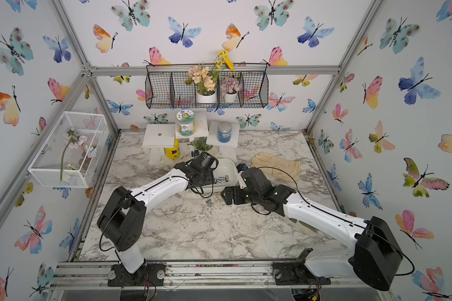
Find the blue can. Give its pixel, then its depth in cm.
(224, 130), 90.6 cm
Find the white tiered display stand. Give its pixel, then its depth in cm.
(156, 138), 99.2 cm
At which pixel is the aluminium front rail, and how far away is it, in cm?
(178, 276), 76.2 cm
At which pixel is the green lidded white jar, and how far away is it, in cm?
(185, 118), 84.1 cm
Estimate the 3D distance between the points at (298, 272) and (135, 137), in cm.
101.9
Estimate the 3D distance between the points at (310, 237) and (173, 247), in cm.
57.0
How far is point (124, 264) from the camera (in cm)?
58.5
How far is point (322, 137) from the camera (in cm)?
115.3
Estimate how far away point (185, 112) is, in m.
0.862
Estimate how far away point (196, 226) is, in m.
0.877
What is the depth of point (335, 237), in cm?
48.1
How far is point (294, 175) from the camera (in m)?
1.036
